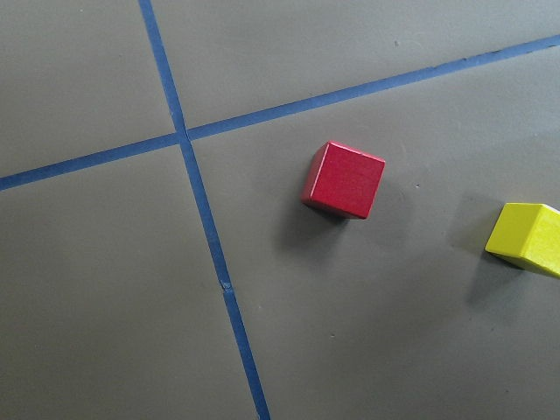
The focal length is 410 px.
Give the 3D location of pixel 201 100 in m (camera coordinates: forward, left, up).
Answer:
(0.347, 0.067, 0.096)

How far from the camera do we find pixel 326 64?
1.179 feet

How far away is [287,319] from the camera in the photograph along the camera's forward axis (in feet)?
1.161

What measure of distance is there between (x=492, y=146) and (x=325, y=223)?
17.2cm

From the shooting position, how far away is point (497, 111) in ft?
1.235

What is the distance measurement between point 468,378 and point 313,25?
0.347 m

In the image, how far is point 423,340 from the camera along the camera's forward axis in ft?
1.205

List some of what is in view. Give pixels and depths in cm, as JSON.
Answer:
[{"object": "red block", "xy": [344, 179], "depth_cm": 31.1}]

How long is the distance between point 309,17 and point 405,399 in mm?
351

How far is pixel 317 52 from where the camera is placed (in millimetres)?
358

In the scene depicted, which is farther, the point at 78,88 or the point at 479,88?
the point at 479,88

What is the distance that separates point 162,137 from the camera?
34.4 centimetres

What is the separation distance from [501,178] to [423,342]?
0.551ft

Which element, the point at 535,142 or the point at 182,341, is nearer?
the point at 182,341

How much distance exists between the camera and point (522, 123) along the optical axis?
379 millimetres

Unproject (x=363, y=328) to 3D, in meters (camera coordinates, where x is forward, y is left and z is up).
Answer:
(0.361, -0.074, -0.103)

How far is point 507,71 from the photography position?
378mm
